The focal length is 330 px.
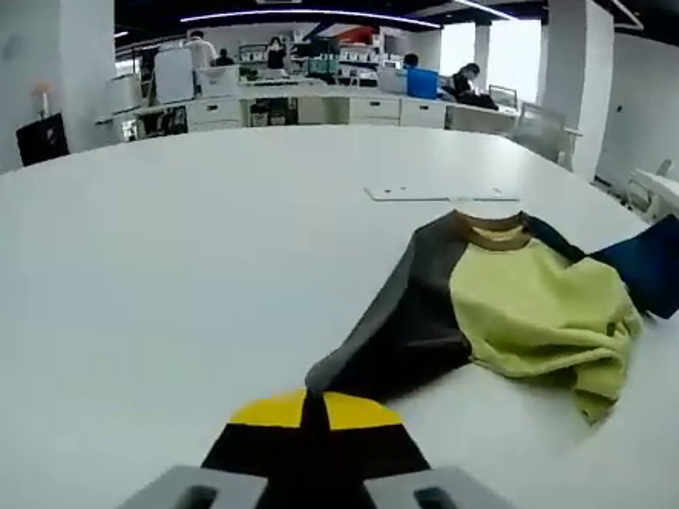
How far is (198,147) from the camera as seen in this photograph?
0.717 meters

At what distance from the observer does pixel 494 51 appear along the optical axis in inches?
192.84

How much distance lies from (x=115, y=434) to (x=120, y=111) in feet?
8.152

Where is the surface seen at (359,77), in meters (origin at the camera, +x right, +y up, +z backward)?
(0.393, 3.010, -4.942)

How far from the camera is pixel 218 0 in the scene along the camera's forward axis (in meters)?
4.525

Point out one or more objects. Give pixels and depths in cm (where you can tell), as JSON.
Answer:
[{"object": "blue sleeve", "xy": [656, 264]}, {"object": "tan collar", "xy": [491, 229], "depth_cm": 39.4}, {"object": "big white table", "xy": [82, 279], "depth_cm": 27.7}, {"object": "garment", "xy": [526, 316]}]

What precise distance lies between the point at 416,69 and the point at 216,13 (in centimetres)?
545.1

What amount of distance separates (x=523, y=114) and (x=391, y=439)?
3.244 meters

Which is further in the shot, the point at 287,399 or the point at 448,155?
the point at 448,155

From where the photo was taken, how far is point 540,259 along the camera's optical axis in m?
0.349

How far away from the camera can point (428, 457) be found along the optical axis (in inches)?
6.54

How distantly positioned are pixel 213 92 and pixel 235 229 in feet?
6.676

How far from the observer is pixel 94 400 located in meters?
0.168

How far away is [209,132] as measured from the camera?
86.0cm

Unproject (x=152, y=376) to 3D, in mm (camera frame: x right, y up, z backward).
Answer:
(-136, -91, -198)

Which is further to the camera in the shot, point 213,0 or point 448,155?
point 213,0

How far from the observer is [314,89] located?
96.29 inches

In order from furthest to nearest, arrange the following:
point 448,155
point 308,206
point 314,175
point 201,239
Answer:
1. point 448,155
2. point 314,175
3. point 308,206
4. point 201,239
